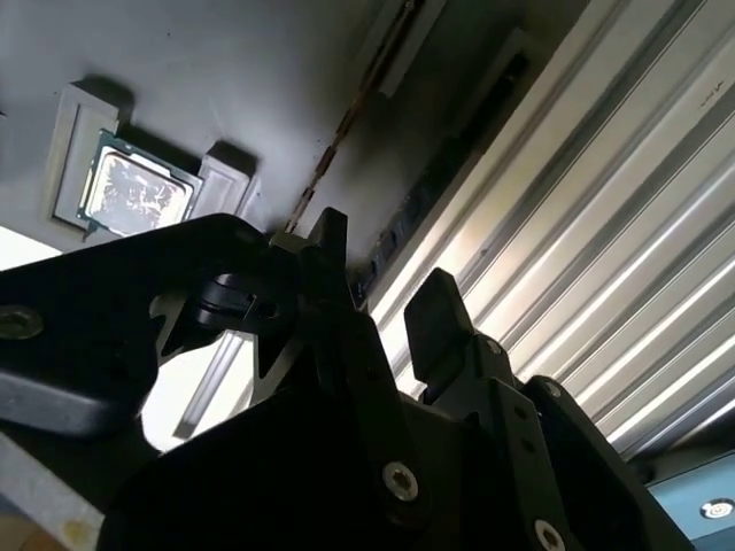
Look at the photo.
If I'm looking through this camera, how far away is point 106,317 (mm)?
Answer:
71 millimeters
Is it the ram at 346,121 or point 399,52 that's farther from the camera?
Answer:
the ram at 346,121
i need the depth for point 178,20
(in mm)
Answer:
146 millimeters
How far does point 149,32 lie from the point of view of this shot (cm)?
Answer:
14.7 centimeters
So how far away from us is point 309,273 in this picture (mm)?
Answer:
108 millimeters
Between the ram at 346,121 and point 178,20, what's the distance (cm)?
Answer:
6.3 centimeters
